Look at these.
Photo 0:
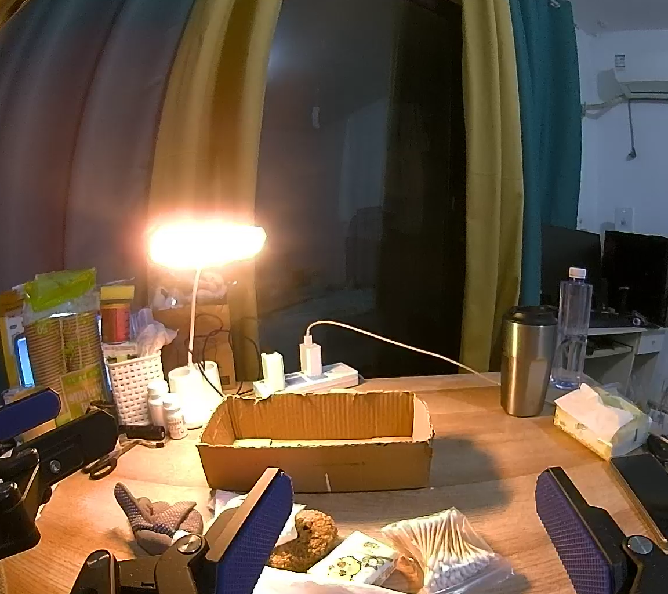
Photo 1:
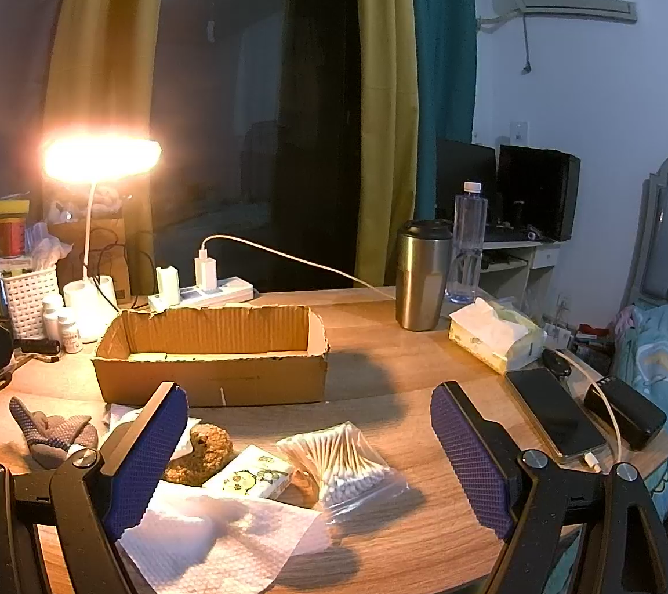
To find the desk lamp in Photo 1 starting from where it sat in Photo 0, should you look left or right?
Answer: left
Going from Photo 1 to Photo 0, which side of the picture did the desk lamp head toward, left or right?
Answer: right
